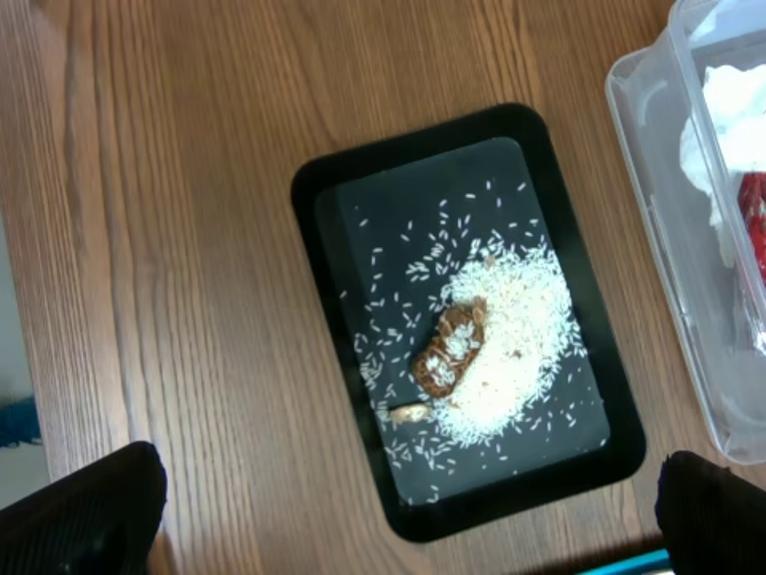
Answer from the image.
A ruler laid along the black tray would read about 28.7 cm.
From the viewpoint of this photo, the black tray is 39.6 cm away.
The width of the black tray is 19.8 cm.
